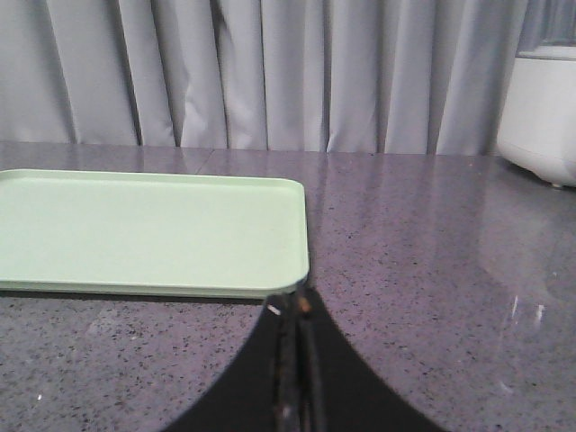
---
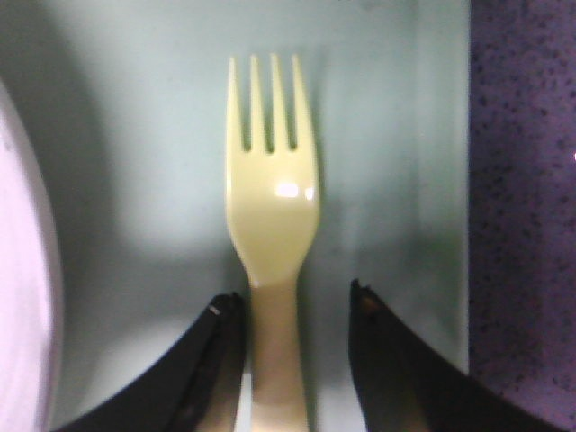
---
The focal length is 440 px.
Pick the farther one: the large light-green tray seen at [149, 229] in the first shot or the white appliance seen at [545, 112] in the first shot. the white appliance
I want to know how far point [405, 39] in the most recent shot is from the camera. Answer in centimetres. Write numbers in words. twelve centimetres
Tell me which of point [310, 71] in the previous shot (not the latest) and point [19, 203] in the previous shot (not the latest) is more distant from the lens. point [310, 71] in the previous shot (not the latest)
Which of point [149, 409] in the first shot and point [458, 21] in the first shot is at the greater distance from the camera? point [458, 21] in the first shot
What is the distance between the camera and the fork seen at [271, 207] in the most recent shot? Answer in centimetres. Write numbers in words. twelve centimetres
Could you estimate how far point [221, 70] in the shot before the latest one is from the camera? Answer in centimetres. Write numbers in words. seventy-four centimetres
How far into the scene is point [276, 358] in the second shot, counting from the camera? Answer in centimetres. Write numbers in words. twelve centimetres
